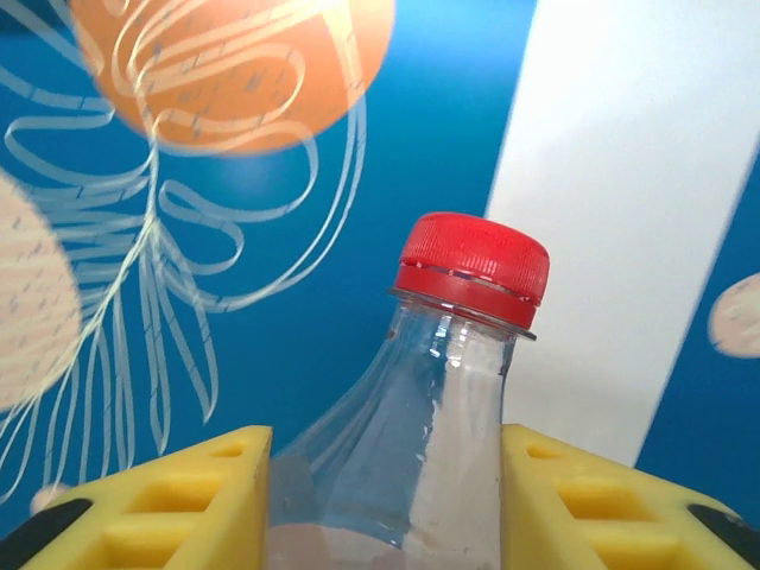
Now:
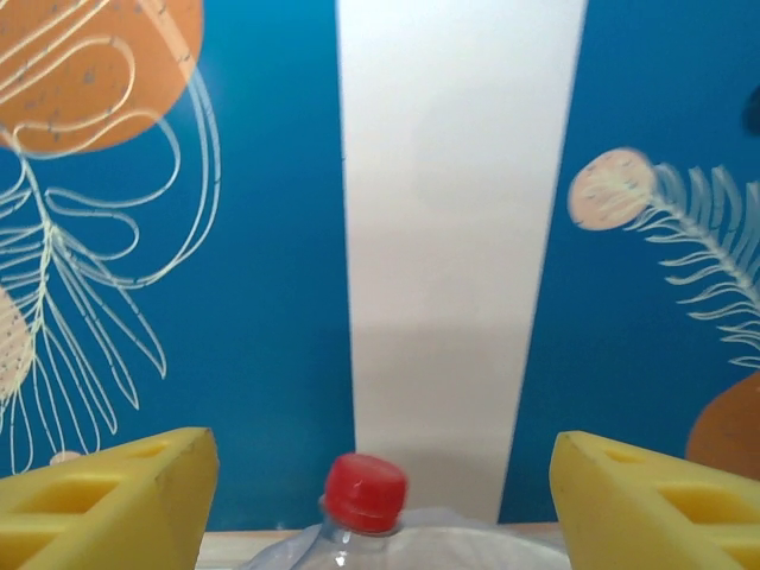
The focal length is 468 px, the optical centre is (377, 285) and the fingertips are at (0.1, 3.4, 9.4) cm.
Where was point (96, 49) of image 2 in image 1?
[271, 60]
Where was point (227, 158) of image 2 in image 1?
[363, 191]
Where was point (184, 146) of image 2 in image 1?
[323, 170]
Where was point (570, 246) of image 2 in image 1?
[703, 367]
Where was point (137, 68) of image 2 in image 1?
[303, 85]
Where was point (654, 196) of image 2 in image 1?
out of view
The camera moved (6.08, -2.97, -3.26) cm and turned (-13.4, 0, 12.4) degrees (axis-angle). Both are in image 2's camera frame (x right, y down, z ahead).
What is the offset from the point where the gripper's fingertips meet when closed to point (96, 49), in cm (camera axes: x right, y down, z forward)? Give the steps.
In image 1: (271, 60)
Lens distortion: small
Corrected for the turn = (271, 60) rotated by (13.4, 0, -12.4) degrees = (189, -59)
Disparity in y = -59 - 49 = -108 px
Pixels from centre = -59 - 285 = -344 px
Depth = (focal length * move down - pixels from centre * move ahead) / disparity = (468 * (-2.97) - (-344) * (-3.26)) / (-108) = (-1389.96 - 1121.44) / (-108) = -2511.4 / (-108) = 23.3 cm
Right of the camera ~ -14.2 cm
Down from the camera ~ -11.9 cm
From the fingertips = (right, down, depth) - fingertips = (-14.2, -11.9, 23.3) - (0.1, 3.4, 9.4) = (-14.3, -15.3, 13.9) cm
Between the fingers? no
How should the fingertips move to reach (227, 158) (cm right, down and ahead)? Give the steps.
In image 1: (363, 191)
Lens distortion: small
Corrected for the turn = (363, 191) rotated by (13.4, 0, -12.4) degrees = (328, 76)
Disparity in x = 328 - 227 = 101 px
Pixels from centre = 328 - 377 = -49 px
Depth = (focal length * move right - pixels from centre * move ahead) / disparity = (468 * 6.08 - (-49) * (-3.26)) / 101 = (2845.44 - 159.74) / 101 = 2685.7 / 101 = 26.6 cm
Right of the camera = (x - centre x) * depth / focal length = (227 - 377) * 26.6 / 468 = -8.5 cm
Down from the camera = (y - centre y) * depth / focal length = (158 - 285) * 26.6 / 468 = -7.2 cm
From the fingertips = (right, down, depth) - fingertips = (-8.5, -7.2, 26.6) - (0.1, 3.4, 9.4) = (-8.6, -10.6, 17.2) cm
Between the fingers? no
